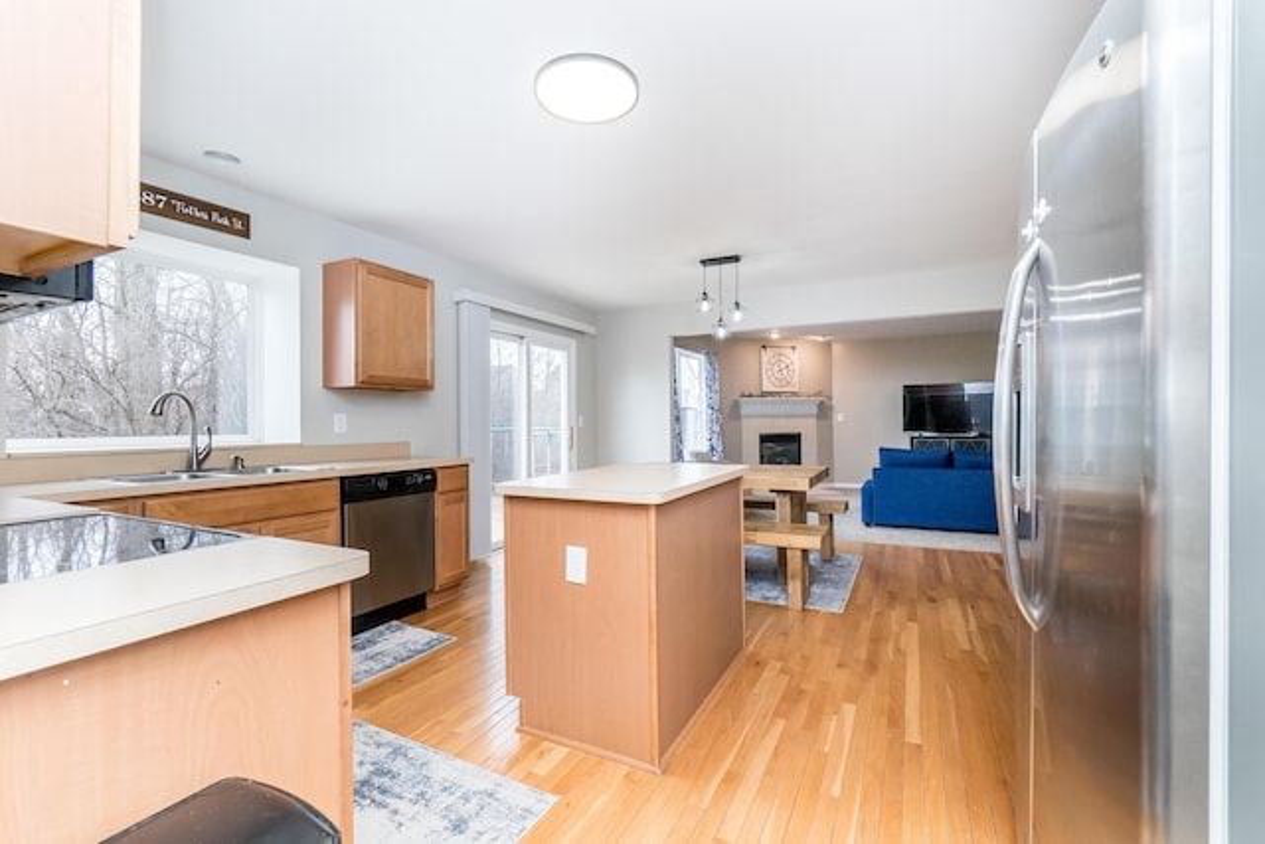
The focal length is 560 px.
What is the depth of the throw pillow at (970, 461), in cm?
527.0
